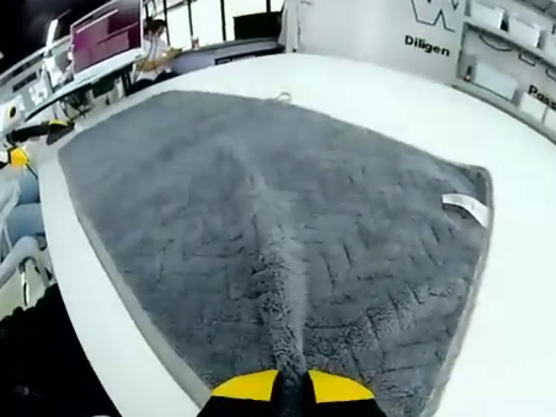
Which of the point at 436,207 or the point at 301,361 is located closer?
the point at 301,361

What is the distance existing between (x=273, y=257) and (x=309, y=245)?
0.026m

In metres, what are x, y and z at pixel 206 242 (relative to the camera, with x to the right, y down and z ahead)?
(-0.050, 0.023, 0.176)

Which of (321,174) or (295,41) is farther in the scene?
(295,41)

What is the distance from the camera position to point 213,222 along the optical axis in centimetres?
19.2

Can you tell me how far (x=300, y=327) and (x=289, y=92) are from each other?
0.462m

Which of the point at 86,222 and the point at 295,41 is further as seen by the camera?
the point at 295,41

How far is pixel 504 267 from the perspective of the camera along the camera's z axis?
5.97 inches

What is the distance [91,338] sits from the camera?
0.122 meters

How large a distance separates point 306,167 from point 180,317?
6.75 inches

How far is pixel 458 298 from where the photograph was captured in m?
0.131

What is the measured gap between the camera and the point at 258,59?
0.969m

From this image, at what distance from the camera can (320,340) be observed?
0.388 feet

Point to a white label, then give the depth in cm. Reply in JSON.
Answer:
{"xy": [466, 206], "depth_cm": 19.6}

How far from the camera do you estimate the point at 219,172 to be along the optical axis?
9.61 inches

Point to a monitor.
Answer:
(106,32)

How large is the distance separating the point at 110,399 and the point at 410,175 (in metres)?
0.301

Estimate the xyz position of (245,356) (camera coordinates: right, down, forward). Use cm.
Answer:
(-1.7, 7.3, 11.5)

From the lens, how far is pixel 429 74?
202.6cm
